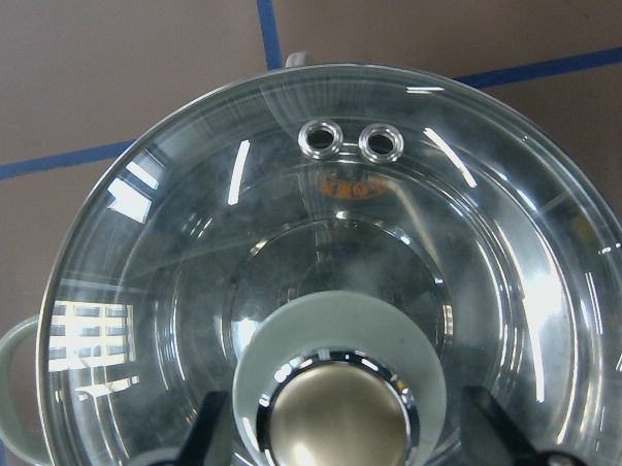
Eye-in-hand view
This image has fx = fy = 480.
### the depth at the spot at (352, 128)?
About 198 millimeters.

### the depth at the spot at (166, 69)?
About 326 millimeters.

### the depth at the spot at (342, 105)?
About 193 millimeters.

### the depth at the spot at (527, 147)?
About 180 millimeters.

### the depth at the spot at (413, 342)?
About 152 millimeters.

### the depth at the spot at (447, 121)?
About 188 millimeters.

